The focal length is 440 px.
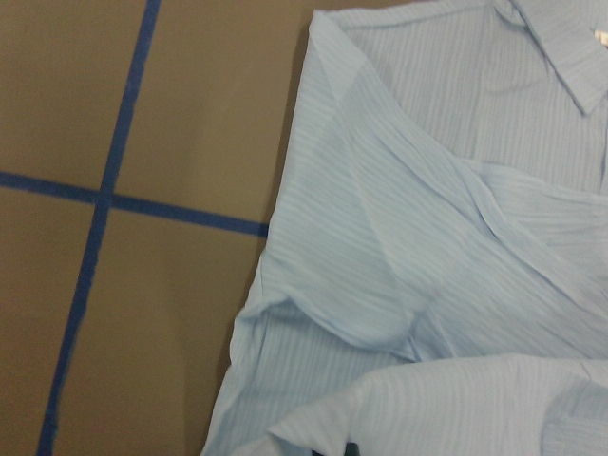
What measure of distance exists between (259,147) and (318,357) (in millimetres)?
155

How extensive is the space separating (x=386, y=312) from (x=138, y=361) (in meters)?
0.17

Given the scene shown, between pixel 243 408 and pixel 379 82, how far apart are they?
25.9cm

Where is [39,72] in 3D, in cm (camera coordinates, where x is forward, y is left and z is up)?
(30.6, 18.4, 11.0)

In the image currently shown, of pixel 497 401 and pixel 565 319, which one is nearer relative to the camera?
pixel 497 401

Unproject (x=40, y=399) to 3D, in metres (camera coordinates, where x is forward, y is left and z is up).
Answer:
(0.276, 0.166, -0.106)

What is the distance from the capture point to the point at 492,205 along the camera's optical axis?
340 mm

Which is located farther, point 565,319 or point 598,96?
point 598,96

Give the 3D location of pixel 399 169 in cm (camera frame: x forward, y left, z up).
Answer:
(33.6, -7.2, 4.6)

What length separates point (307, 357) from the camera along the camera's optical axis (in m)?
0.30

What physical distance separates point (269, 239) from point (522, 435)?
185 mm

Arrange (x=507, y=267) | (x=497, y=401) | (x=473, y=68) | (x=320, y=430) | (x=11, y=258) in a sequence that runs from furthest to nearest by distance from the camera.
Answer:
(x=473, y=68), (x=507, y=267), (x=11, y=258), (x=497, y=401), (x=320, y=430)

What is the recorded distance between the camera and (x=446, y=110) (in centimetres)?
35.0

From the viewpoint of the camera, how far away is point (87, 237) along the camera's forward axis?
0.29m

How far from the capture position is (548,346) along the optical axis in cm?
32.6

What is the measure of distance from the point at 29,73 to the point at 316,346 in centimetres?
27.4

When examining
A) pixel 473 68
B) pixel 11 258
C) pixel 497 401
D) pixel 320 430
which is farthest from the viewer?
pixel 473 68

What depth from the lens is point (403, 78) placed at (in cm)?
34.9

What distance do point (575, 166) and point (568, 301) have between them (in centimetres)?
11.1

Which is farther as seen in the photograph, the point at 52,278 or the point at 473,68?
the point at 473,68

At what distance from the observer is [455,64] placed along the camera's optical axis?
1.172 ft

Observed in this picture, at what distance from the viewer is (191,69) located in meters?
0.32

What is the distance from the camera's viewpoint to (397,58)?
35.1 cm
